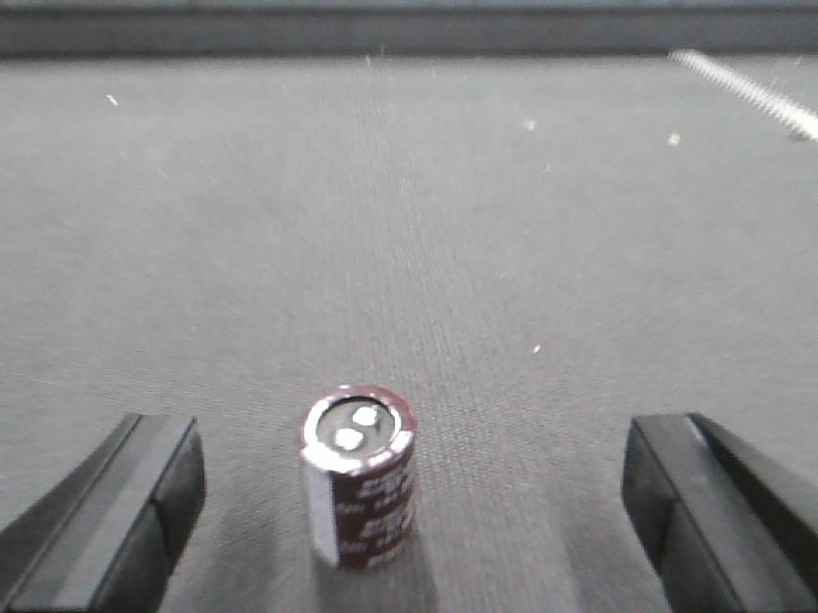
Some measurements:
Question: With the gripper opened to 2 inches, will the cylindrical capacitor fit between the fingers?
Answer: Yes

Question: Before I go further, how long is the cylindrical capacitor?
Answer: 1.9 inches

Question: How far off is the cylindrical capacitor from whoever took this picture?
Answer: 6.0 inches

